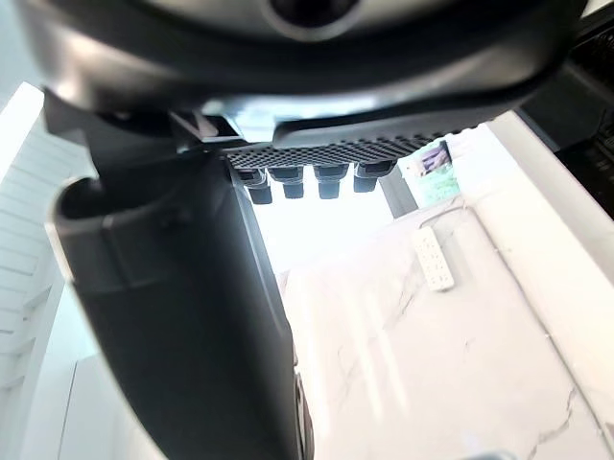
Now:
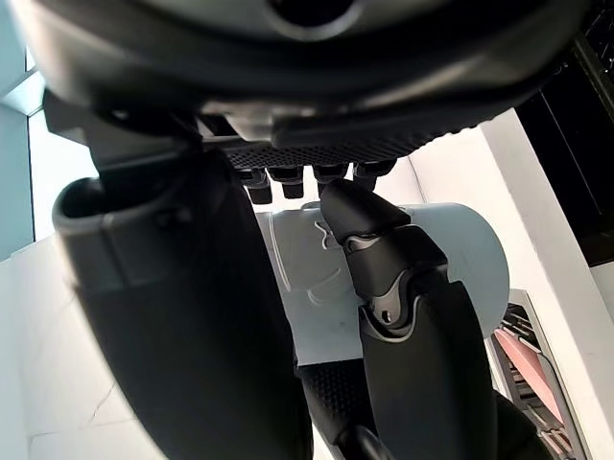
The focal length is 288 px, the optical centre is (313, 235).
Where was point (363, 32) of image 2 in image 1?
on the gripper
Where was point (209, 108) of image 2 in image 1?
on the gripper
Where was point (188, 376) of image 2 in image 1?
on the gripper
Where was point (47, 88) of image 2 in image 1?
on the gripper
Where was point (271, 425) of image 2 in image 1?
on the gripper
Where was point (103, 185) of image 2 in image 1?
on the gripper
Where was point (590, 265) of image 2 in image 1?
out of view
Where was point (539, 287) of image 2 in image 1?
out of view
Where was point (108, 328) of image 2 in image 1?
on the gripper
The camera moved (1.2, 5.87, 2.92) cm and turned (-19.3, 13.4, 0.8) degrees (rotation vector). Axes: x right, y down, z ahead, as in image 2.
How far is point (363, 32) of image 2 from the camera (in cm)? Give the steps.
In image 1: it moves with the camera, so can't triangulate
Estimated depth ~ 4.2 cm
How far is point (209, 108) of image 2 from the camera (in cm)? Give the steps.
In image 1: it moves with the camera, so can't triangulate
Estimated depth ~ 5.1 cm
